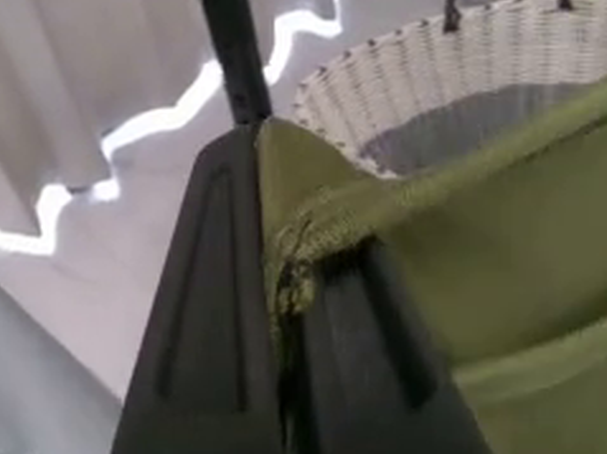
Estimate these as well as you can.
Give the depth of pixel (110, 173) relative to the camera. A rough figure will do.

1.54 meters from the camera.

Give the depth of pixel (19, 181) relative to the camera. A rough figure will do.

1.42 meters from the camera.

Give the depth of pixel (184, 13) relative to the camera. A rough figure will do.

1.54 meters from the camera.

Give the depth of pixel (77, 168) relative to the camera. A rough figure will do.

1.50 meters from the camera.

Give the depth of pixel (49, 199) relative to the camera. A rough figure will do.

1.49 meters from the camera.

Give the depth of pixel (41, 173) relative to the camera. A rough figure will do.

1.47 meters from the camera.

